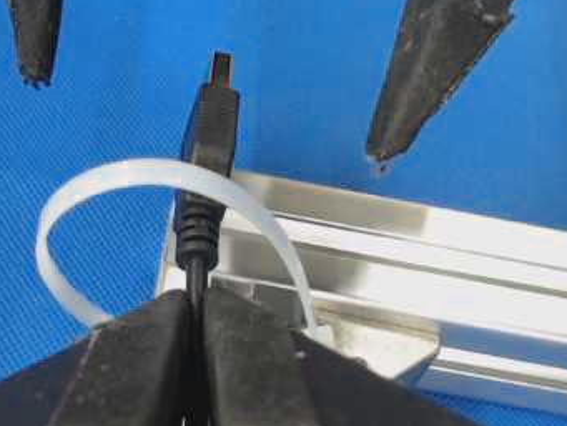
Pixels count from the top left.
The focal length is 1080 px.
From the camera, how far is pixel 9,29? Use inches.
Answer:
I'd say 11.0 in.
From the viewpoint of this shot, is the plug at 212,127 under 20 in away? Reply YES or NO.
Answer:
YES.
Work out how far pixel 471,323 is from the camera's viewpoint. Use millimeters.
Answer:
It's 213 mm away.
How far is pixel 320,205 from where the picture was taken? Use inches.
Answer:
About 8.7 in from the camera.
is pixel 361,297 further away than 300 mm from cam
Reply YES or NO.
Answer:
NO.
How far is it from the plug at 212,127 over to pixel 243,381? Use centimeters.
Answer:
Roughly 6.3 cm in a straight line.
